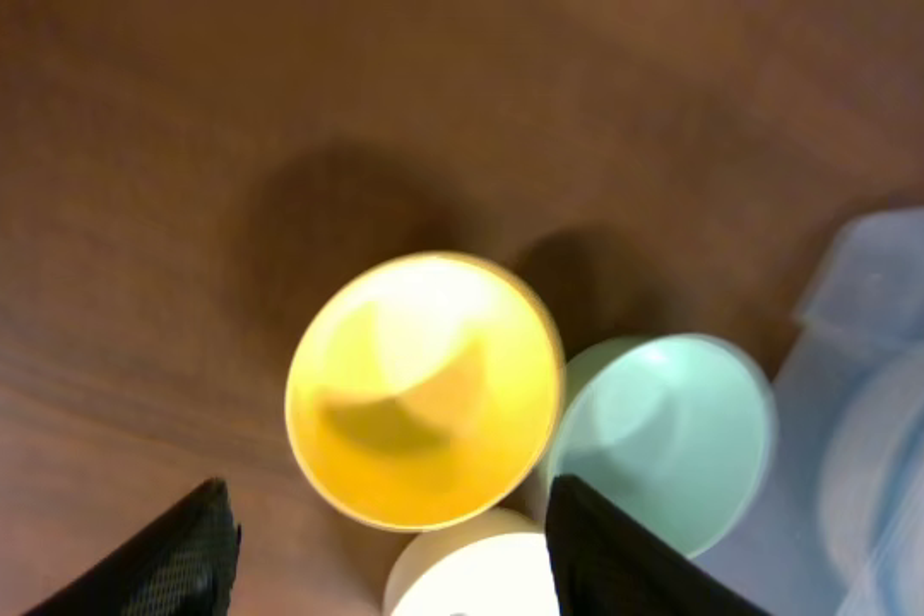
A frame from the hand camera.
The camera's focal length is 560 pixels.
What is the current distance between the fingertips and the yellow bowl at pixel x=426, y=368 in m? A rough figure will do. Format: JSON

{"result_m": 0.19}

